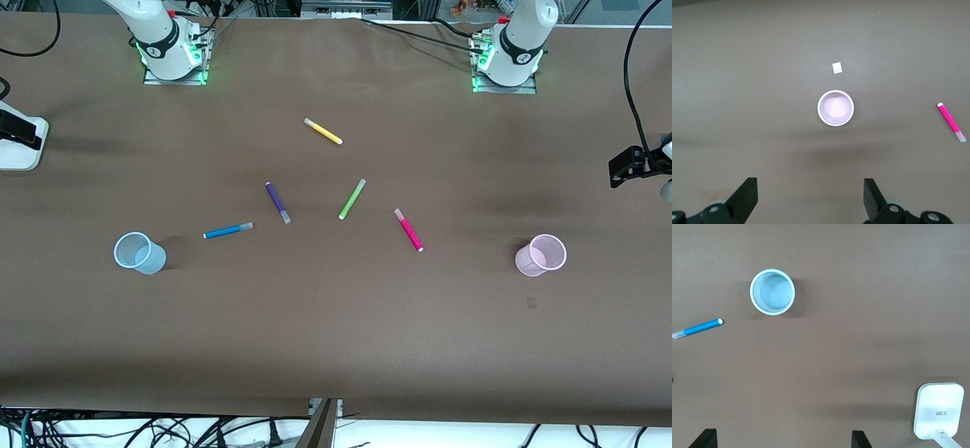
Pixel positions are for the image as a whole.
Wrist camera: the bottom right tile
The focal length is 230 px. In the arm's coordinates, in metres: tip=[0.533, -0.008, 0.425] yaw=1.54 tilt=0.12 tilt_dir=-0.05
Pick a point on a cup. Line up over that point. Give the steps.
Cup: pixel (772, 292)
Where the gripper would land: (796, 335)
Offset right in the picture ~ -0.055 m
Offset up in the picture ~ 0.106 m
Picture right, in the arm's axes = (cos(yaw), sin(yaw)) = (cos(1.54), sin(1.54)) = (0.031, 1.000)
Picture up, in the arm's axes = (-sin(yaw), cos(yaw)) = (-1.000, 0.031)
Move = offset right * picture right + offset up * picture up = -0.055 * (0.031, 1.000) + 0.106 * (-1.000, 0.031) = (-0.108, -0.052) m
Goal = tip + move = (0.533, -0.008) + (-0.108, -0.052) = (0.425, -0.060) m
Length of the move = sqrt((-0.108)**2 + (-0.052)**2) = 0.120 m
Lined up before the move (within 0.02 m)? 0.120 >= 0.02, so no
